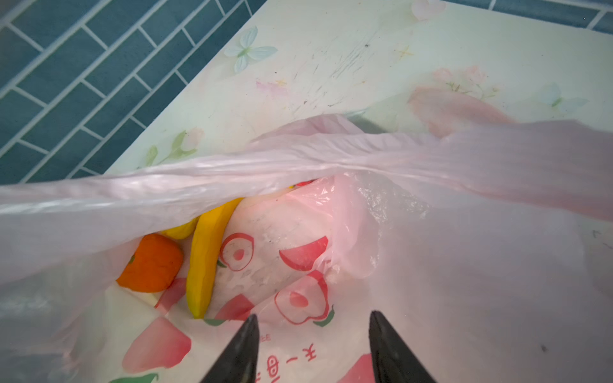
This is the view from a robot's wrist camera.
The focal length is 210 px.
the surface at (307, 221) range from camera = 10.8 in
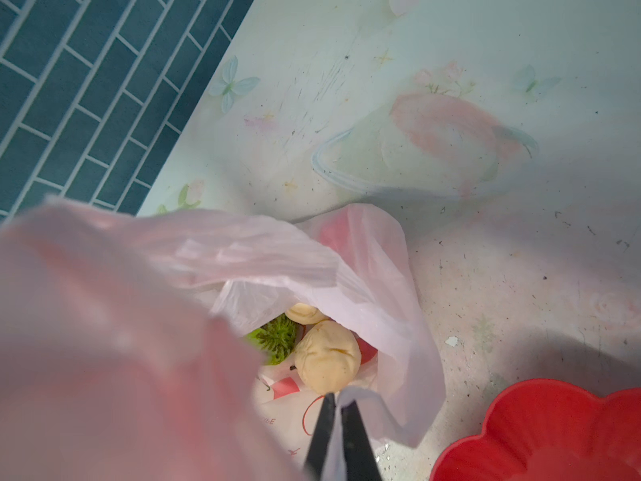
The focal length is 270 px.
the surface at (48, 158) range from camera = 18.3 in
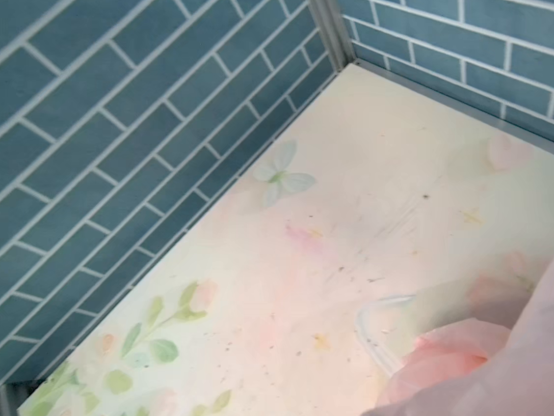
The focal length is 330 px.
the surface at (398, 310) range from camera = 13.3 in
